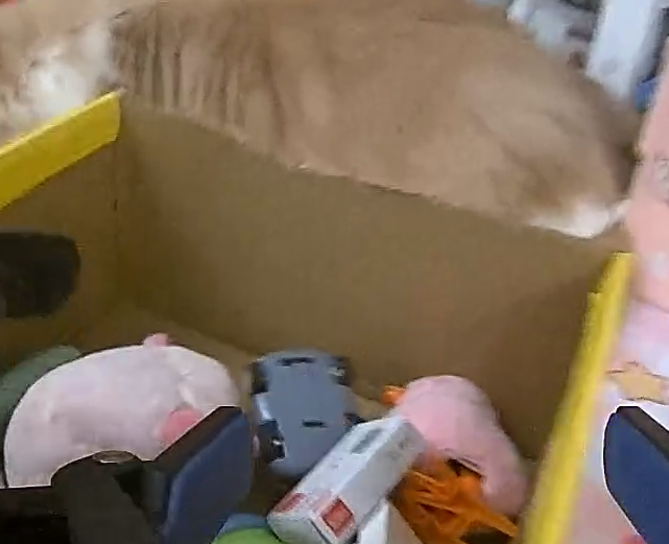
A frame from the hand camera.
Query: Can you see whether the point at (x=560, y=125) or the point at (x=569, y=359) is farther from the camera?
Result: the point at (x=560, y=125)
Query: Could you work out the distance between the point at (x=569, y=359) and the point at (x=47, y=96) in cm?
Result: approx. 32.3 centimetres
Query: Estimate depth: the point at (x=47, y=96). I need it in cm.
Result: approx. 42.8 centimetres
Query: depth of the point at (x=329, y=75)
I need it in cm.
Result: approx. 46.6 centimetres
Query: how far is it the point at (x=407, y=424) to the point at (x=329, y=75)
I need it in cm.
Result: approx. 26.1 centimetres
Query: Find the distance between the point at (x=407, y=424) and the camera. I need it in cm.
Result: approx. 27.3 centimetres
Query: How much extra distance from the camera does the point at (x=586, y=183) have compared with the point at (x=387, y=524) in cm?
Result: approx. 22.7 centimetres
